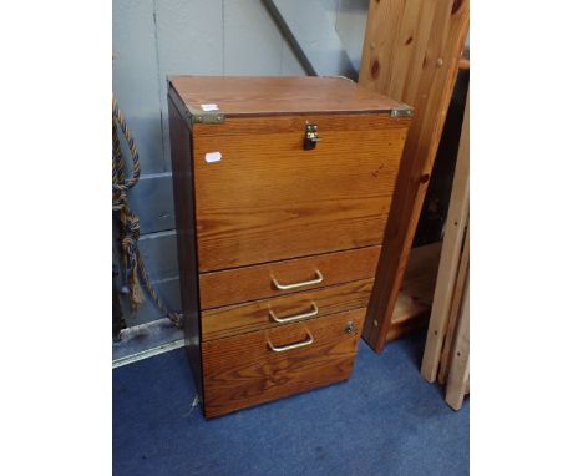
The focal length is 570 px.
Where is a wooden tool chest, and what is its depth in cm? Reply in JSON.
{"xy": [278, 228], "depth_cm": 118.0}
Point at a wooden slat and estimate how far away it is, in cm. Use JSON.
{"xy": [449, 253], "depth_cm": 145.4}
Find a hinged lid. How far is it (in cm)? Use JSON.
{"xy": [273, 96], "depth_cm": 115.3}
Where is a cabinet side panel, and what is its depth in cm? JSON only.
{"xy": [186, 236], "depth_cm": 126.5}
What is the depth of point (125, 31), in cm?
130.4
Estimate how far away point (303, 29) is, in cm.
147.0
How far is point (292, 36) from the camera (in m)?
1.479
